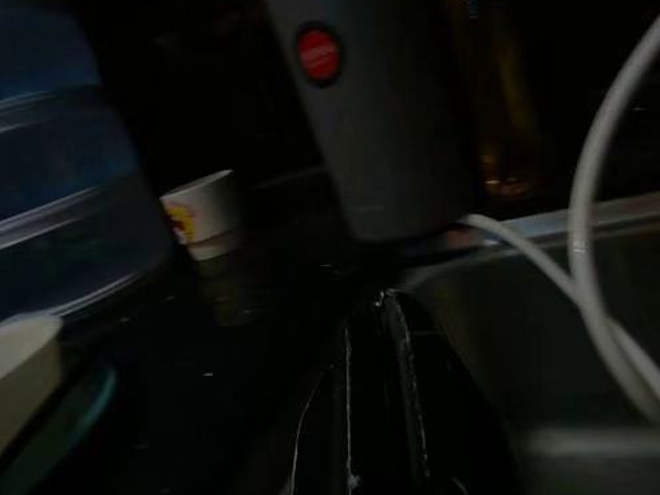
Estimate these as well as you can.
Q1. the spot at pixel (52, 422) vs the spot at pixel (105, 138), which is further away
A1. the spot at pixel (105, 138)

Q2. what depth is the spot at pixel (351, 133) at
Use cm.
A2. about 41.6 cm

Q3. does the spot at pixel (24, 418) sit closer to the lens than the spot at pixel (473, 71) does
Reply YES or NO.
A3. YES

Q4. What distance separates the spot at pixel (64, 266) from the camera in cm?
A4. about 55.1 cm

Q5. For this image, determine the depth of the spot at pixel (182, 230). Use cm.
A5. about 59.7 cm

